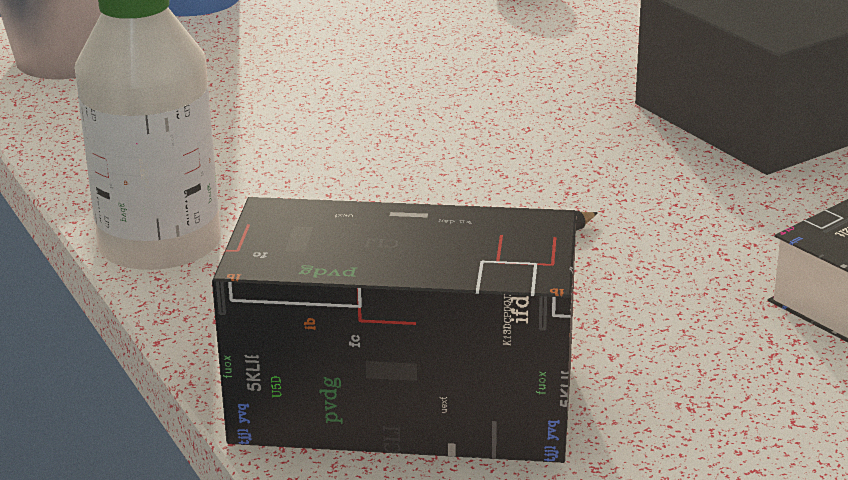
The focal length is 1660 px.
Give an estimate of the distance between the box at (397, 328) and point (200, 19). about 0.456m
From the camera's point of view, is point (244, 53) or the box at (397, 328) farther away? point (244, 53)
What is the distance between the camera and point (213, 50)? about 0.959m
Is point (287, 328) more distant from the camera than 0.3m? yes
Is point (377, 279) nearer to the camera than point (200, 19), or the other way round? point (377, 279)
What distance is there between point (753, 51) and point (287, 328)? about 0.311m
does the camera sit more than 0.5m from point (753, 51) yes
